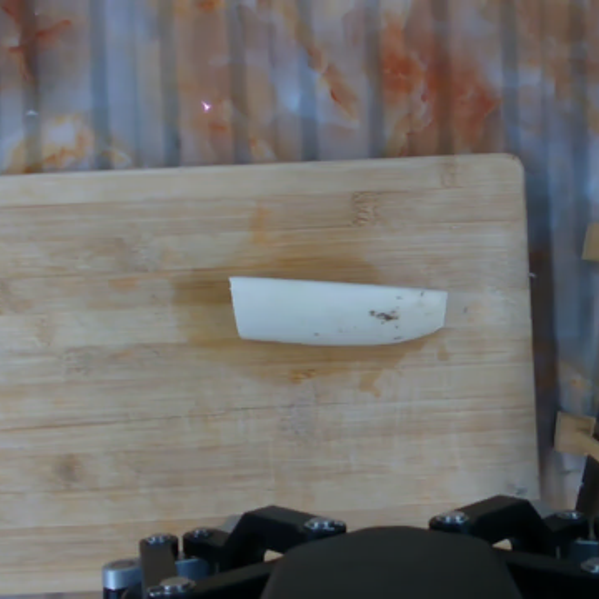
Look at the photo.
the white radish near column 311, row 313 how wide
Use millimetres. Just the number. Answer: 34
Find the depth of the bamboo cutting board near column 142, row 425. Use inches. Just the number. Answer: 16.8
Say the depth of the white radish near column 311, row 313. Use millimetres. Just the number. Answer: 396
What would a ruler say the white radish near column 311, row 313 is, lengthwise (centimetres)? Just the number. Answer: 11.3
